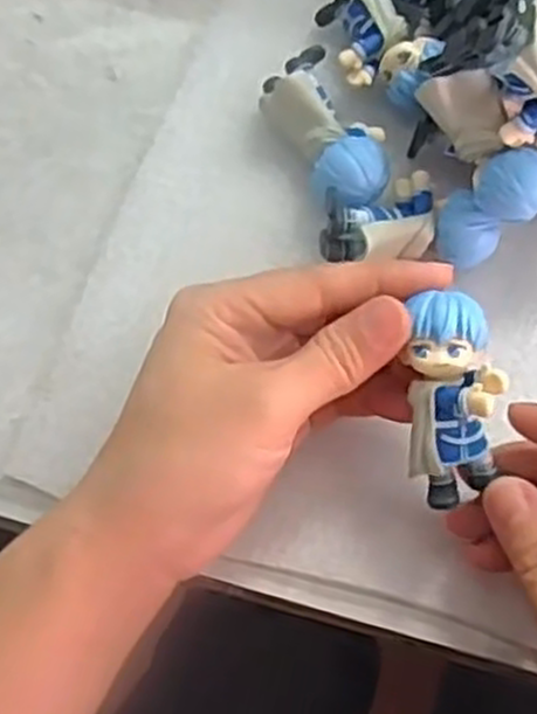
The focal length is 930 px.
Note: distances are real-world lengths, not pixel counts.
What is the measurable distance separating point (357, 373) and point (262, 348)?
3.1cm

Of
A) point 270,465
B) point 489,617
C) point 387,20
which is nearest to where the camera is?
point 270,465

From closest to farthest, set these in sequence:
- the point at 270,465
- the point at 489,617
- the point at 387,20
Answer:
the point at 270,465
the point at 489,617
the point at 387,20

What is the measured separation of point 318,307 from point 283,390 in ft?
0.104

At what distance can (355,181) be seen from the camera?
331mm

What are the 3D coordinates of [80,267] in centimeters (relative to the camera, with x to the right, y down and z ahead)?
(-7.0, -3.4, 34.5)

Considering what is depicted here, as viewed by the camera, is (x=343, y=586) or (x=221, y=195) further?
(x=221, y=195)

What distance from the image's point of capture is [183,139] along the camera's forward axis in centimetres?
35.8

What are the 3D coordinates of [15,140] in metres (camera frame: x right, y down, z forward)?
(-0.101, -0.086, 0.367)

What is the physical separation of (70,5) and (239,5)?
0.073m

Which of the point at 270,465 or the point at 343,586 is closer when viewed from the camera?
the point at 270,465

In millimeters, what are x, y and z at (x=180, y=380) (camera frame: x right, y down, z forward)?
(-25, 6, 267)

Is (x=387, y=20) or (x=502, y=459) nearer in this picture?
(x=502, y=459)

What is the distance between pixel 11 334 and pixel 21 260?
0.099 ft

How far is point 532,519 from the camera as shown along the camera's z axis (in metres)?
0.274

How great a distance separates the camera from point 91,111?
0.371m

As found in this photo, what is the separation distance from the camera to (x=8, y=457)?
1.035 feet

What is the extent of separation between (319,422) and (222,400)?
6.0cm

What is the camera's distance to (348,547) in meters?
0.309

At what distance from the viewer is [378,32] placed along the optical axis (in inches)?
13.77

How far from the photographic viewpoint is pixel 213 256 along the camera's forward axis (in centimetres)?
34.3

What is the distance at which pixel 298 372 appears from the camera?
0.874 feet

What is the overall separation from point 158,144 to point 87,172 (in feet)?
0.101
